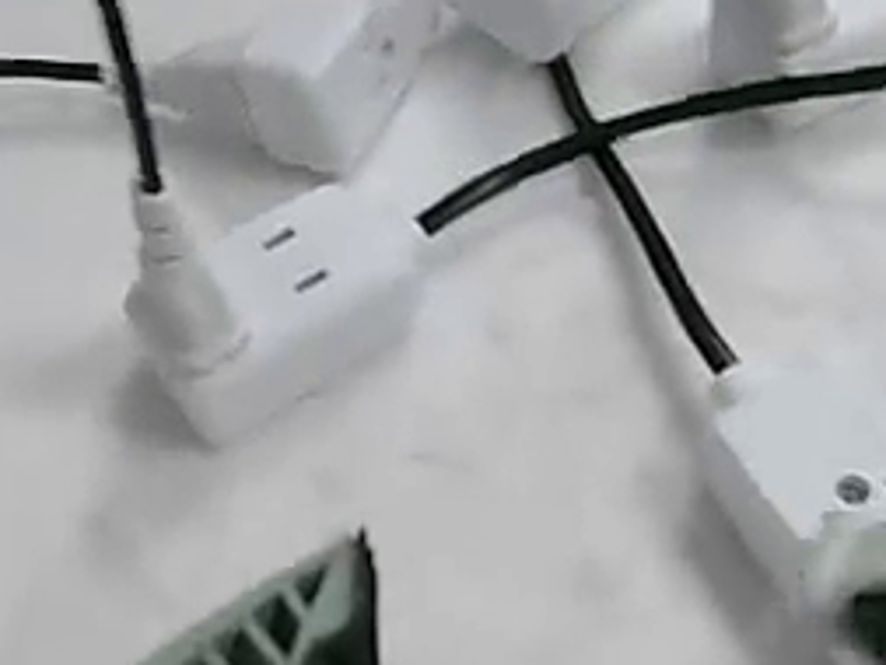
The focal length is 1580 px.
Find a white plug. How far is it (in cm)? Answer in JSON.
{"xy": [316, 278], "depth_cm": 29.1}
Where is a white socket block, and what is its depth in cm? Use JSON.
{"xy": [537, 15], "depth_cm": 32.0}
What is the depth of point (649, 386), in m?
0.294
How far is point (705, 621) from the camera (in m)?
0.266
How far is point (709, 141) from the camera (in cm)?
32.6
